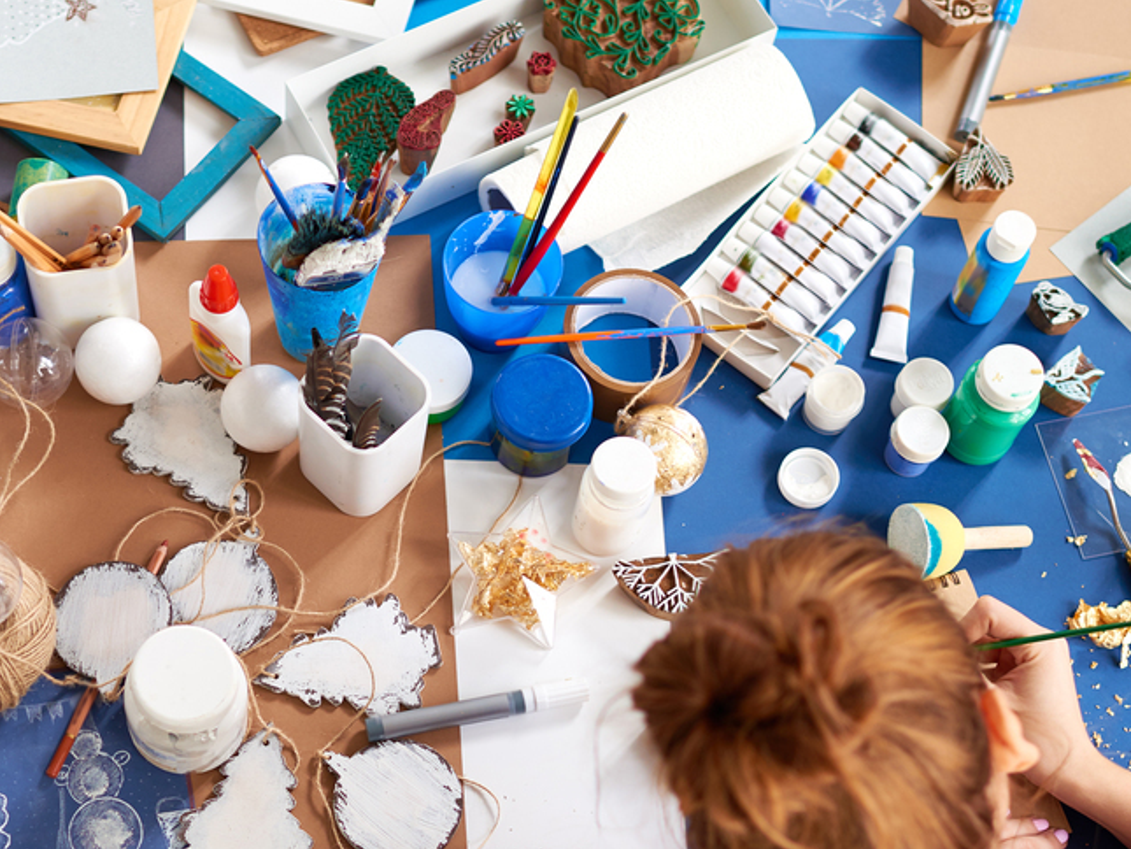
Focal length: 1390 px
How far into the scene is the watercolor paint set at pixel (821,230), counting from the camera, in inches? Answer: 36.1
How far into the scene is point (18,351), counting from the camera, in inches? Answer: 33.4
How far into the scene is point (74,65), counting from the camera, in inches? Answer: 37.1
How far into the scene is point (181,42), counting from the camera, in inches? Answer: 37.6
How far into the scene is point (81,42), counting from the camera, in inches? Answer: 37.3
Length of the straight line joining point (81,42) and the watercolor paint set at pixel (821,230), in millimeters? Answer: 515
